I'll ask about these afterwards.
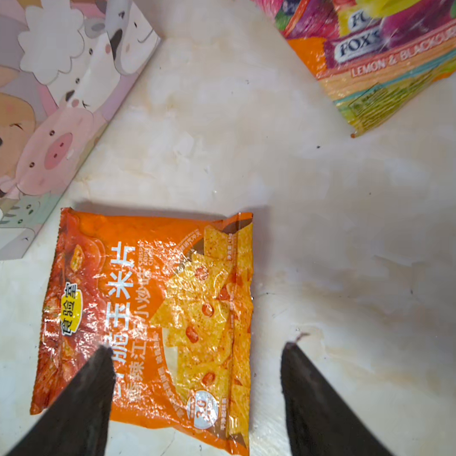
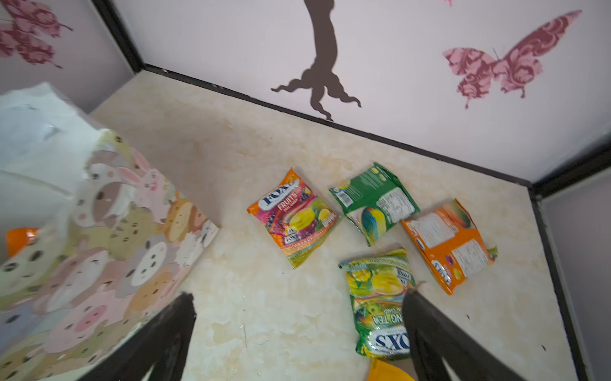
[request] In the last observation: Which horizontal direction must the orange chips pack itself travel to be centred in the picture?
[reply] Left.
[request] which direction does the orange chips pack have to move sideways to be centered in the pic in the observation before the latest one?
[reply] Right.
